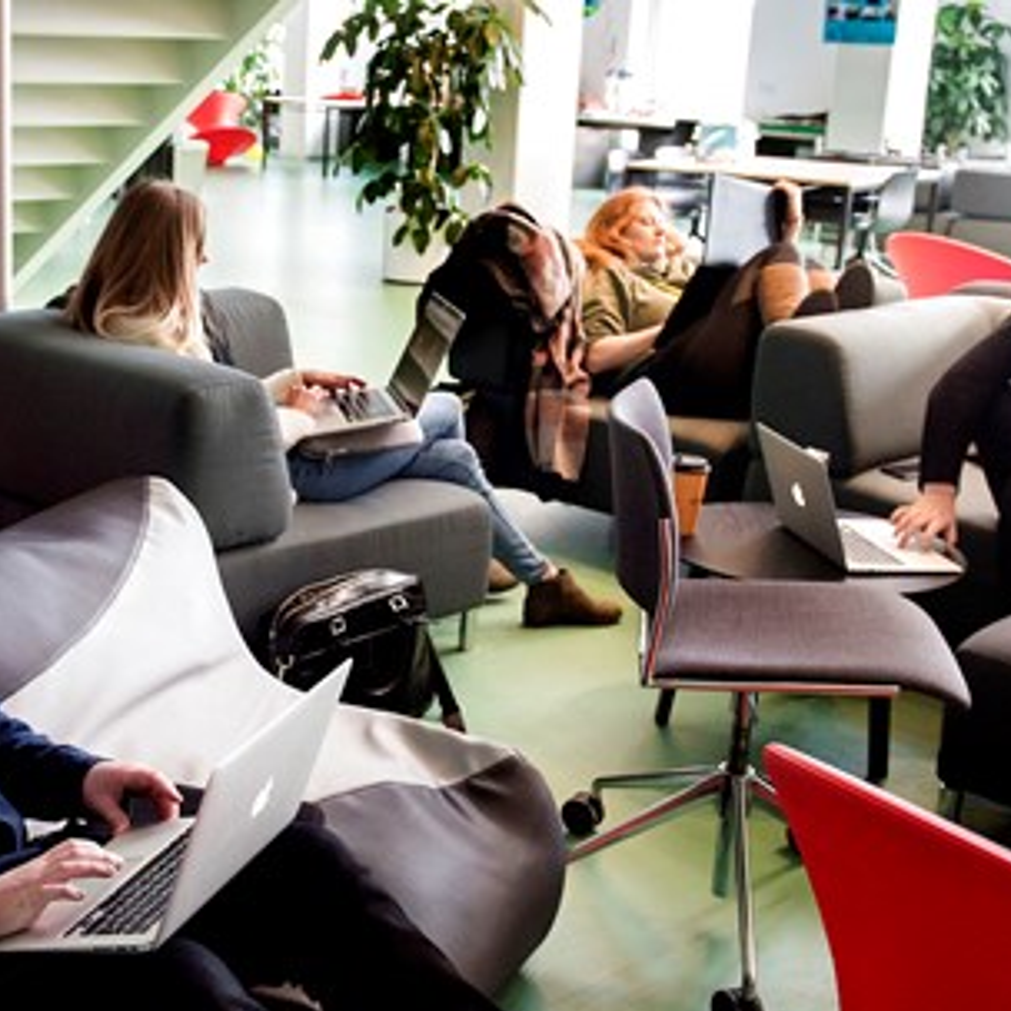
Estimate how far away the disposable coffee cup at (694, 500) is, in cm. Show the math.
Edges: (693, 454), (689, 538)
Real size ≈ 19.7 cm
Size in pixels = sqrt((693 - 689)^2 + (538 - 454)^2) = 84 px
Focal length ≈ 1820 px
Depth = focal length * real size / size in pixels = 1820 * 19.7 / 84 = 426.8 cm
